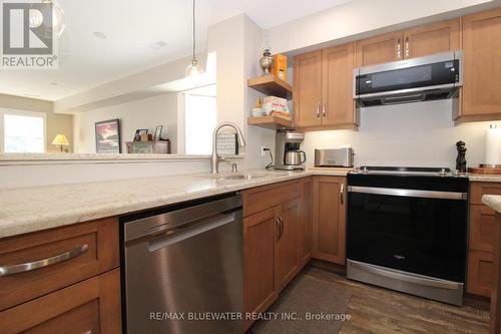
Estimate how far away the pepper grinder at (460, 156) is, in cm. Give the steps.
Endpoints: (461, 140), (461, 172)
Real span ≈ 26.8 cm
Span in the image = 172 - 140 = 32 px
Focal length ≈ 230 px
Depth = focal length × real span / span in the image = 230 × 26.8 / 32 = 192.6 cm
